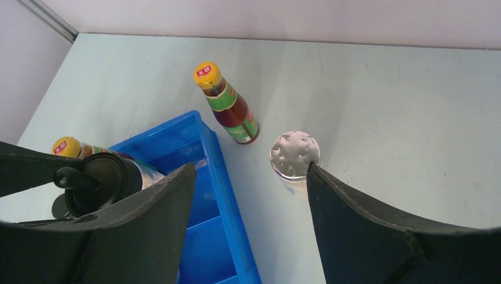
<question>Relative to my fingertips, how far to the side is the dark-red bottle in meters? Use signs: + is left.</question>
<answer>0.029</answer>
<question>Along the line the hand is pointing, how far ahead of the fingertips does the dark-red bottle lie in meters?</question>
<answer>0.178</answer>
